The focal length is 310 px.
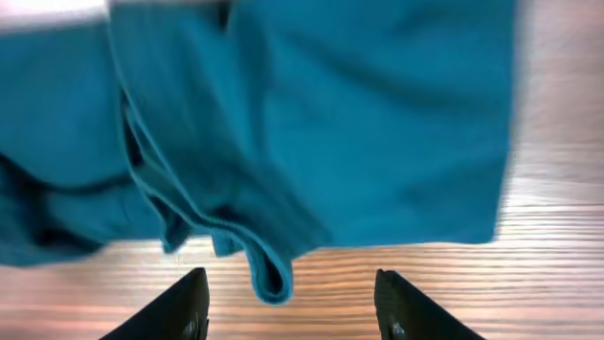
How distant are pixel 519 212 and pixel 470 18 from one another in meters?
0.15

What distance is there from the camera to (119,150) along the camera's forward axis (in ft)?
0.60

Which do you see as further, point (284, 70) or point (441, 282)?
point (441, 282)

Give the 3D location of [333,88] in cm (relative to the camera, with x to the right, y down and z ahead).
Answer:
(1.6, -4.2, 16.1)

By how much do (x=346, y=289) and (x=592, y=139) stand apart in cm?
20.6

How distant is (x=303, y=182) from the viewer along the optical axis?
7.03 inches

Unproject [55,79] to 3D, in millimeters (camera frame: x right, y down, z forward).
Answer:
(-136, -50, 168)

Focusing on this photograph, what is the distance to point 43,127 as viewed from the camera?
0.18 metres

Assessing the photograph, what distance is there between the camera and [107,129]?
0.575 feet

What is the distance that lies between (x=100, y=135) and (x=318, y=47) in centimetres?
13.3

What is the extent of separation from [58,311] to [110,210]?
0.19m

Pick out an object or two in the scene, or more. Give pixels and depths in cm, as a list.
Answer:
- teal cloth [379,123]: 16.9 cm

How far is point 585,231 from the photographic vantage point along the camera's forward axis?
23.5 cm

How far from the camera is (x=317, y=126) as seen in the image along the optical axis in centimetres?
16.7

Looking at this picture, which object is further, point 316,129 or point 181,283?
point 316,129

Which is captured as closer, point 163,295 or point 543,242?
point 163,295

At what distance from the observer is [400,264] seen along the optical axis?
255 millimetres

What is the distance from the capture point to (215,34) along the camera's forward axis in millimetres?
152
